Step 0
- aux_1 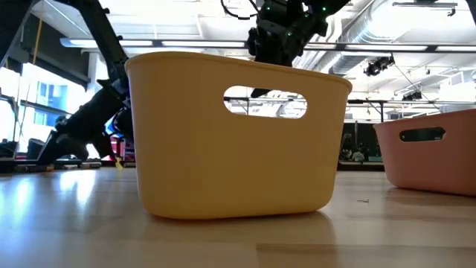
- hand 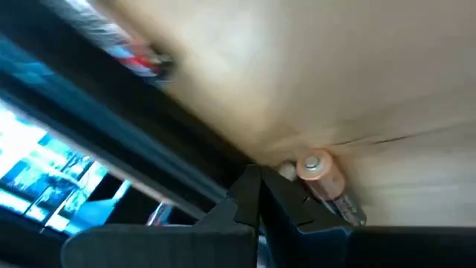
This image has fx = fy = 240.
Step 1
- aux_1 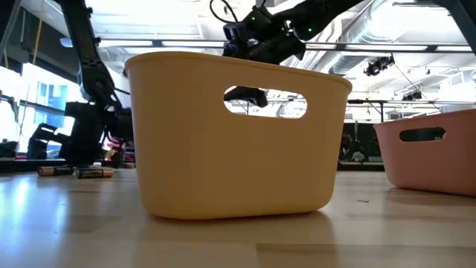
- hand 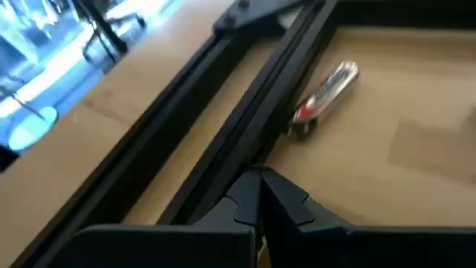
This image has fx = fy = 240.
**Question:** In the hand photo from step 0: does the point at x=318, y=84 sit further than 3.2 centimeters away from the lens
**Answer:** Yes

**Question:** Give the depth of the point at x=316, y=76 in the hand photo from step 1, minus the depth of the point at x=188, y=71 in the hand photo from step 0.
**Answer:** 6.1 centimeters

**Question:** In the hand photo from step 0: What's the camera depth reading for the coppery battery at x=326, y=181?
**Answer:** 8.7 centimeters

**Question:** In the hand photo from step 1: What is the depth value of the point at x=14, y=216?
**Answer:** 14.8 centimeters

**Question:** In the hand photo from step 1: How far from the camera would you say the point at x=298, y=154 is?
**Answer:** 11.6 centimeters

